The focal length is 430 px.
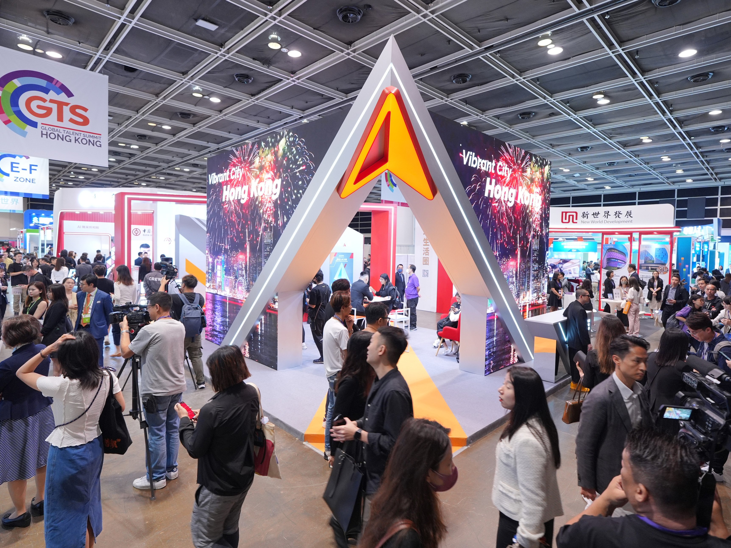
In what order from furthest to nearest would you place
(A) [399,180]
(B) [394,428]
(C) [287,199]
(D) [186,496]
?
(C) [287,199], (A) [399,180], (D) [186,496], (B) [394,428]

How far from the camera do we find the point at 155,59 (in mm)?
7508

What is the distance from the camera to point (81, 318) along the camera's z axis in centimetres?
571

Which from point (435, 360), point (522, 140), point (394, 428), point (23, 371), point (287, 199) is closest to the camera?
point (394, 428)

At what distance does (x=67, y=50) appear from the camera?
713 centimetres

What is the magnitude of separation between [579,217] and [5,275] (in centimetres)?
1722

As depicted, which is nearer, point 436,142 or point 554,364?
point 436,142

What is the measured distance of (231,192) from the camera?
712 cm

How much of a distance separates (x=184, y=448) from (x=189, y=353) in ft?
4.81

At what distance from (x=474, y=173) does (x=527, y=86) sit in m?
4.05

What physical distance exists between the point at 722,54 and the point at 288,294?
7.90 m

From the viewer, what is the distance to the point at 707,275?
1099 centimetres

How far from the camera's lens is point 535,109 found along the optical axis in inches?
392

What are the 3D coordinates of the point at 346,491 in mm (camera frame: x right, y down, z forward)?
(-98, 1091, 2150)

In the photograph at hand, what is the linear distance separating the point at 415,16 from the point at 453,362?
5.09 meters

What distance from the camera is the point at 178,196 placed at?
40.7ft

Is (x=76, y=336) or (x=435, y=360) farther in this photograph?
(x=435, y=360)

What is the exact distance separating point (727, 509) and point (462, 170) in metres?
4.12

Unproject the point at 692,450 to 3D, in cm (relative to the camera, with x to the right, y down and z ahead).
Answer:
(117, 63, 154)

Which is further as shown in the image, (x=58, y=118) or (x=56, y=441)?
(x=58, y=118)

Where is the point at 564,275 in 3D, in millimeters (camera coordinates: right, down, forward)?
(6054, 39, 13110)

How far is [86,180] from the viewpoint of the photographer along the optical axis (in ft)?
70.1

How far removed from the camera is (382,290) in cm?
895
